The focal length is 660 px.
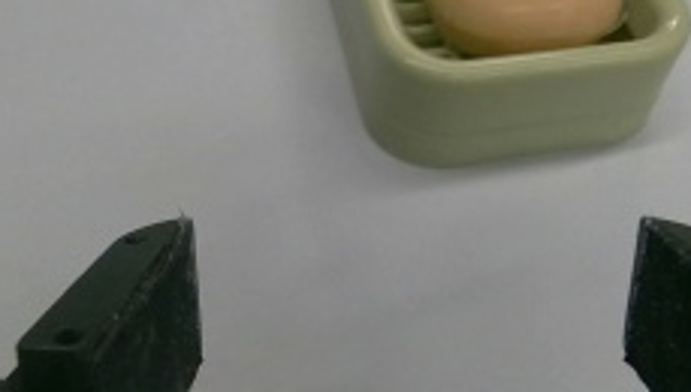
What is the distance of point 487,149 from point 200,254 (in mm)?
81

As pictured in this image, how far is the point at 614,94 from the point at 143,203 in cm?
12.7

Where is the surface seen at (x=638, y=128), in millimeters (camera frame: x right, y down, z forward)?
(84, -19, 188)

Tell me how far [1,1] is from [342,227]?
141 millimetres

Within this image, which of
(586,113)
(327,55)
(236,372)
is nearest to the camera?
(236,372)

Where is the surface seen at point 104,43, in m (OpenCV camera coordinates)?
(-0.076, -0.048, 0.207)

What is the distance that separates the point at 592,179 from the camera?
7.14 inches

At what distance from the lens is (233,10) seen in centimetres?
21.7

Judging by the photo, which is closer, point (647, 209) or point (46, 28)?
point (647, 209)

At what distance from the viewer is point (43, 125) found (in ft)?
0.618

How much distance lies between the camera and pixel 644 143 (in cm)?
18.9

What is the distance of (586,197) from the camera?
17.8 cm

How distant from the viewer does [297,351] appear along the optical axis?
152 millimetres

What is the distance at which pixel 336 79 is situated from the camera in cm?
20.0

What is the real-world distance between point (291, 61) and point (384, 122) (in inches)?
1.74

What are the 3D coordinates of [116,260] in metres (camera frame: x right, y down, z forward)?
(-0.029, 0.008, 0.083)

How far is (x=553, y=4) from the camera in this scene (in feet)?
0.556

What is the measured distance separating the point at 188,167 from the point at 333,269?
0.167 feet

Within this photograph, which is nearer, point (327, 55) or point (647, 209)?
point (647, 209)

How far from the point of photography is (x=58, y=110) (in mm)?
191

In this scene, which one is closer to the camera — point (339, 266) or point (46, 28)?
point (339, 266)

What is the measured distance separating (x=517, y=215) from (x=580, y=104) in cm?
3.3

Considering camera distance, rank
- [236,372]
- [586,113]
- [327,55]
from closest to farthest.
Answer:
[236,372]
[586,113]
[327,55]
